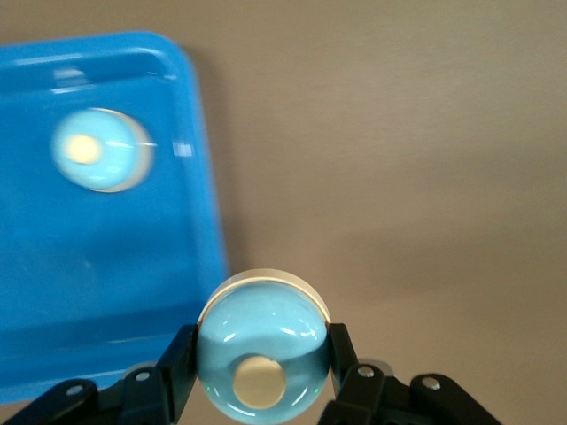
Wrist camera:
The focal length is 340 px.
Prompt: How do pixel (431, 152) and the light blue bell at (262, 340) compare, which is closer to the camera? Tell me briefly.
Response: the light blue bell at (262, 340)

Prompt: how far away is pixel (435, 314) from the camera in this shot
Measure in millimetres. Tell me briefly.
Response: Pixel (435, 314) sits about 310 mm away.

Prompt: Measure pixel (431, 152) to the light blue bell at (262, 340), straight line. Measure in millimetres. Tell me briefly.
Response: 231 mm

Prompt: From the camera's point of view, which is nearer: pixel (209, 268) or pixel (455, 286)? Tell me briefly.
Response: Pixel (209, 268) is closest.

